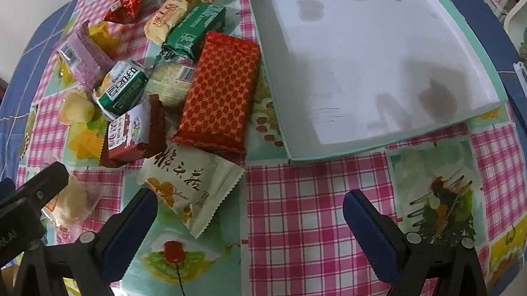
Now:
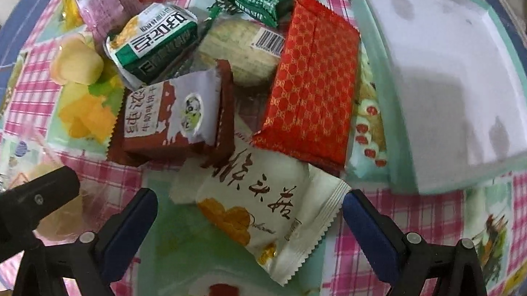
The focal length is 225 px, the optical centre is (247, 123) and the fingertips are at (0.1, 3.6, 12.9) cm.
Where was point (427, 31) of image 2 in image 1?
[338, 24]
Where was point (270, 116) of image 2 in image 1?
[181, 123]
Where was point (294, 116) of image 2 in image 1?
[197, 120]
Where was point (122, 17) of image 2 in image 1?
[100, 74]
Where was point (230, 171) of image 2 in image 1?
[163, 160]
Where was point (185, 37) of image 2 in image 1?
[138, 82]
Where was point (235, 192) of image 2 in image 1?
[165, 172]
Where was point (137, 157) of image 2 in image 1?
[118, 163]
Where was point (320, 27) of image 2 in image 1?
[221, 55]
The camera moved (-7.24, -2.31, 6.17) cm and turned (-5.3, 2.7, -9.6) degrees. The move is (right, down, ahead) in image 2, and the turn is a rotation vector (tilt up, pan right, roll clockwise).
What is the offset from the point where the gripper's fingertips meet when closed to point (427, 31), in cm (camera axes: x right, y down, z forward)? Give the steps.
Same point in image 1: (338, 24)
Lens distortion: too large to triangulate
Depth ≈ 15.9 cm
Right of the camera ≈ 18.2 cm
Down from the camera ≈ -9.4 cm
From the fingertips = (right, down, depth) - fingertips = (18.2, -9.4, 15.9) - (0.1, 3.6, 12.9) = (18.1, -13.0, 3.0) cm
Between the fingers? no
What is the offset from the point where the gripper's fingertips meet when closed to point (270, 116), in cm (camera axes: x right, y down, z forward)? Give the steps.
Same point in image 1: (181, 123)
Lens distortion: small
Without the rotation = (181, 123) rotated by (5.3, -2.7, 9.6) degrees = (172, 90)
Shift in x = 172 - 270 = -98 px
Pixels from centre = 172 - 247 = -75 px
Depth = (focal length · move right - pixels from centre · move ahead) / shift = (225 · (-7.24) - (-75) · 6.17) / (-98) = (-1629 - (-462.75)) / (-98) = -1166.25 / (-98) = 11.9 cm
Right of the camera = (x - centre x) · depth / focal length = (270 - 247) · 11.9 / 225 = 1.2 cm
Down from the camera = (y - centre y) · depth / focal length = (116 - 123) · 11.9 / 225 = -0.4 cm
From the fingertips = (right, down, depth) - fingertips = (1.2, -0.4, 11.9) - (0.1, 3.6, 12.9) = (1.1, -4.0, -1.0) cm
Between the fingers? no
